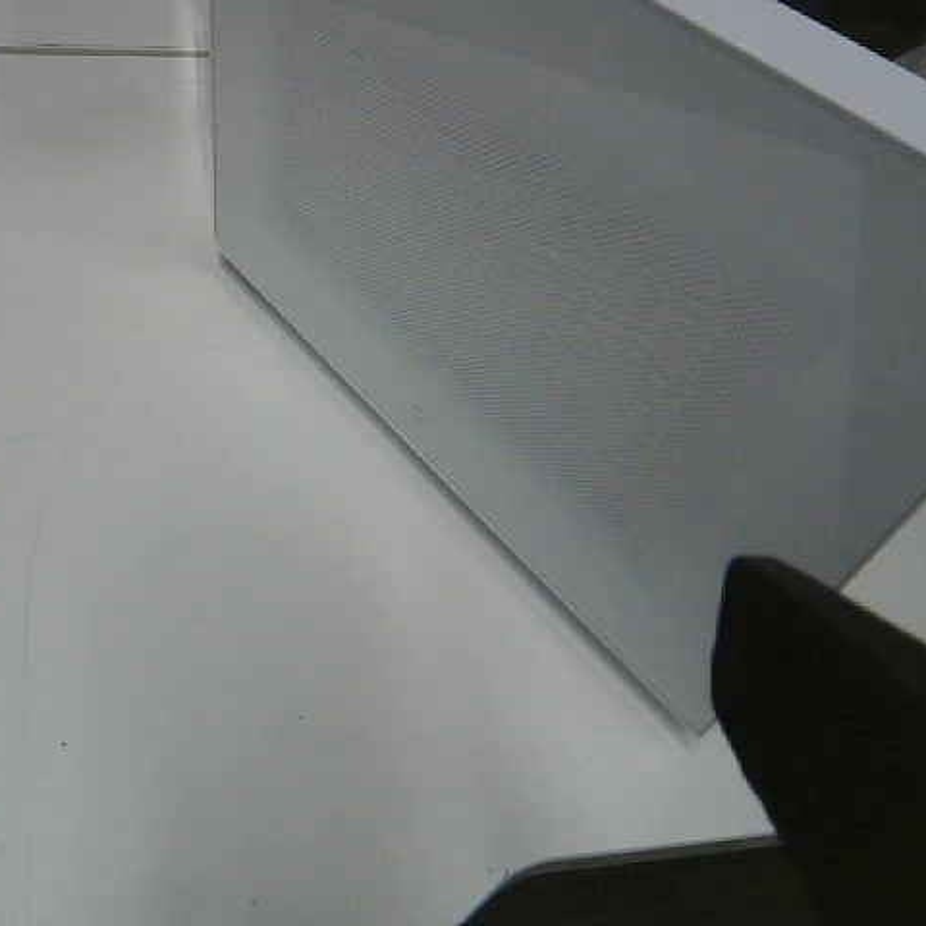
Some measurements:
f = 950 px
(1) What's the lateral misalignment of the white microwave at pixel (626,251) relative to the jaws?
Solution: It's 0.090 metres right.
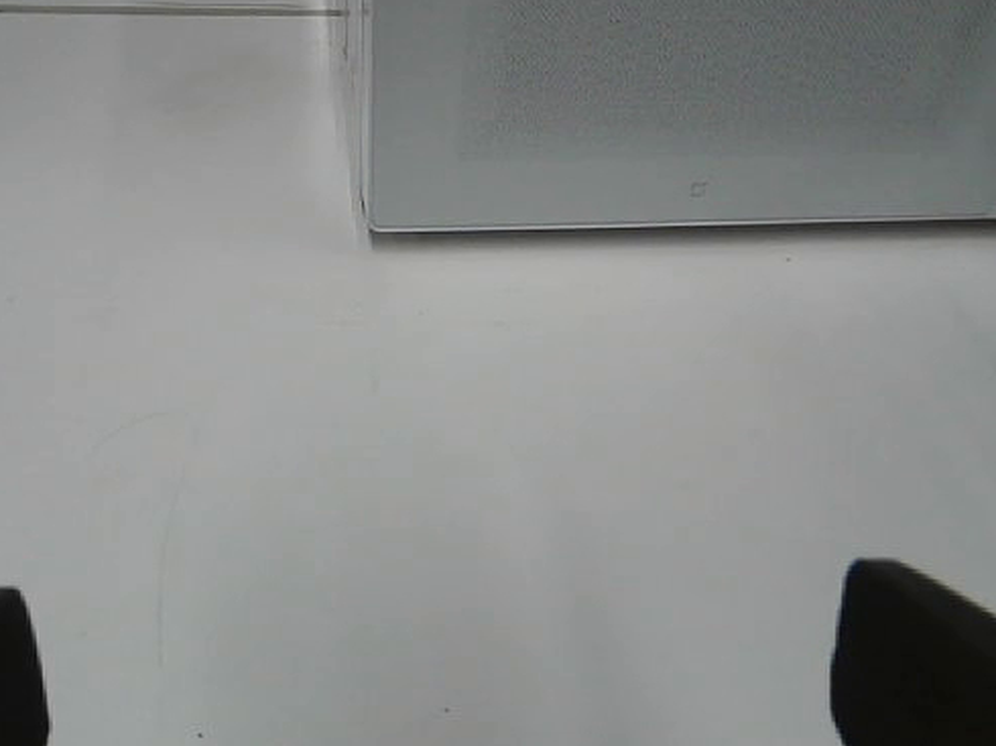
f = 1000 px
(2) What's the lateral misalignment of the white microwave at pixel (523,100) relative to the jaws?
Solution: It's 0.044 metres right.
